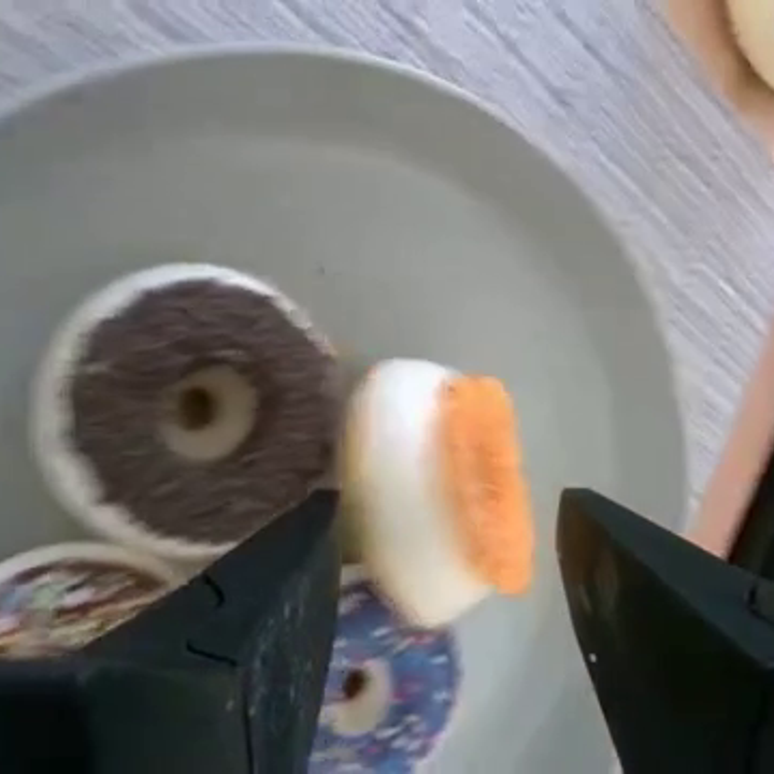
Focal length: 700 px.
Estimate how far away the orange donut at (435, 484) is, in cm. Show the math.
Physical span ≈ 4.6 cm
Opposite edges: (412, 360), (455, 619)
Span in the image = √((455 - 412)² + (619 - 360)²) = 263 px
Distance = focal length × physical span / span in the image = 700 × 4.6 / 263 = 12.2 cm
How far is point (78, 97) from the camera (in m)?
0.100
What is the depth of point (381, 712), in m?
0.139
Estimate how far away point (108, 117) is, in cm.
10.7
